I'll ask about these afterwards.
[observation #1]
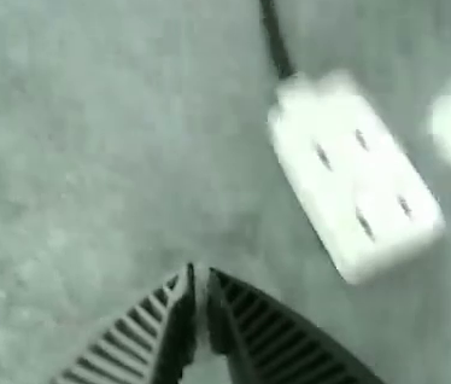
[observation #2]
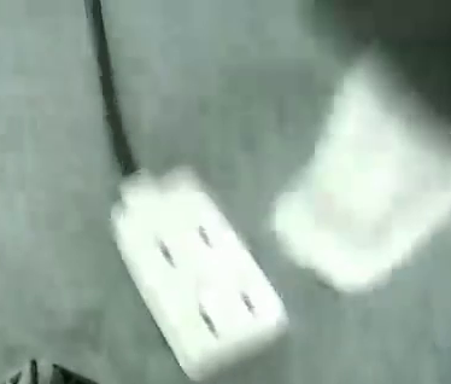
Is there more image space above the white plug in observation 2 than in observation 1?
Yes
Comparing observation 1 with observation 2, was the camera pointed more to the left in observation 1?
Yes
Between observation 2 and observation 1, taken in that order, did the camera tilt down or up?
Down
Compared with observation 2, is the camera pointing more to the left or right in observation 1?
Left
